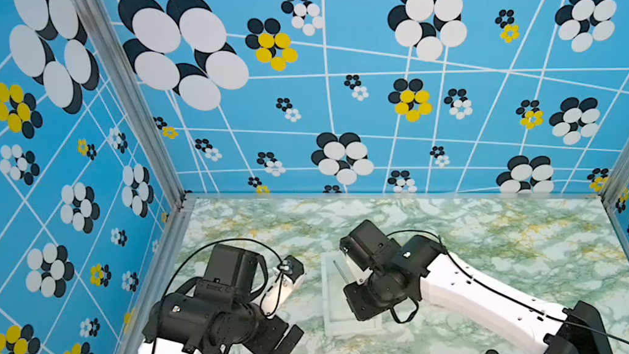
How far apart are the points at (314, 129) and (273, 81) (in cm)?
14.9
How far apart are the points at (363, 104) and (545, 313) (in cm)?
69.9
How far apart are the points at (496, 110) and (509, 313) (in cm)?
67.6
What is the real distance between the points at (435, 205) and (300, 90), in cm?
45.7
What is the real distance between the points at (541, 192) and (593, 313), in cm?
80.1
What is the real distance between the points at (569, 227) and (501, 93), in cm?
39.1
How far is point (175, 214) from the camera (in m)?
1.251
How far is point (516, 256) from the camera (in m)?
1.095
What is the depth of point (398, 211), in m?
1.198
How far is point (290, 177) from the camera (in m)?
1.233
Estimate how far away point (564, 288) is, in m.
1.040
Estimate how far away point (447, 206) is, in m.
1.210
